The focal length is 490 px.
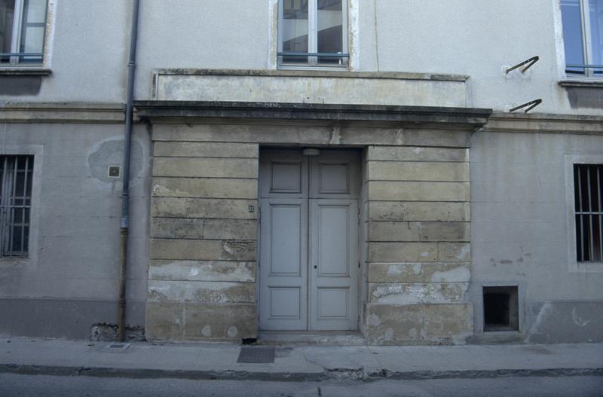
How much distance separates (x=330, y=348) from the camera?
714 centimetres

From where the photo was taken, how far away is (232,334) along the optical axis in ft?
23.6

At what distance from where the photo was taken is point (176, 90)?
7.56 metres

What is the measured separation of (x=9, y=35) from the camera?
8.01 meters

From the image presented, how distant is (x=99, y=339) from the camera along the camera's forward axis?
7277mm

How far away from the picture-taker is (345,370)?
6.16 meters

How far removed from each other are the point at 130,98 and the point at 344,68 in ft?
11.1

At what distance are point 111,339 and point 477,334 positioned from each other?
5501 millimetres

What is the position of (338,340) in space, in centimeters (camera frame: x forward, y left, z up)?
(735, -56, -214)

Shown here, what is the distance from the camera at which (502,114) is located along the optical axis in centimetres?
777

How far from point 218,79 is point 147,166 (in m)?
1.73

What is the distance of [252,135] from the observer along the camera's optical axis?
24.5ft

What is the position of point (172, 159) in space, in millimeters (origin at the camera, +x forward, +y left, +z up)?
(7430, 1947, 594)

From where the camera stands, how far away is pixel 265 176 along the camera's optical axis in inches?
315

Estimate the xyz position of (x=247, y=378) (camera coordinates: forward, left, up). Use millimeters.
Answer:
(5988, 658, -2200)

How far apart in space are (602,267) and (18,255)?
9158 millimetres

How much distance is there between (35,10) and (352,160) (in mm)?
5758

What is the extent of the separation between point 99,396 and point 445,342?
4824 mm
